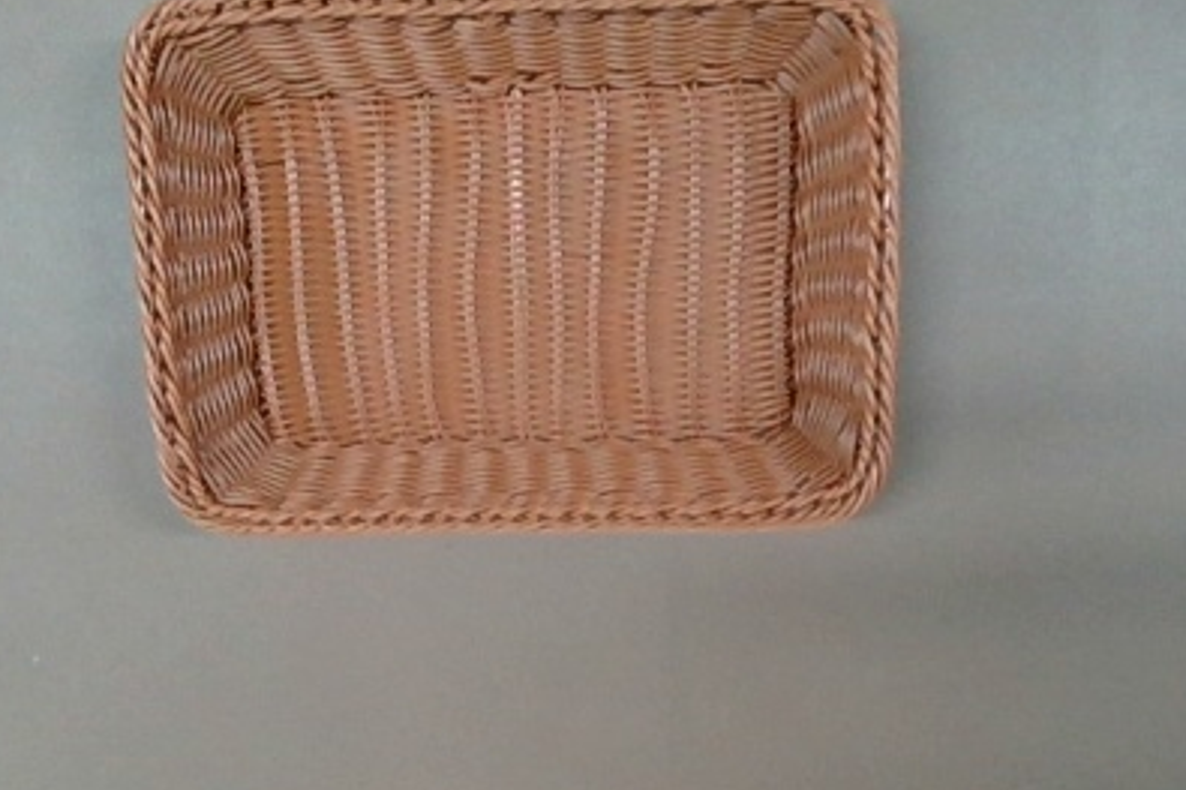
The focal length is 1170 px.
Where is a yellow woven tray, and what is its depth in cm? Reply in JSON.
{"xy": [508, 253], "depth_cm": 58.7}
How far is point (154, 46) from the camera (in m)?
0.516
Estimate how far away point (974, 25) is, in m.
0.562
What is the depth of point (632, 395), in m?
0.600
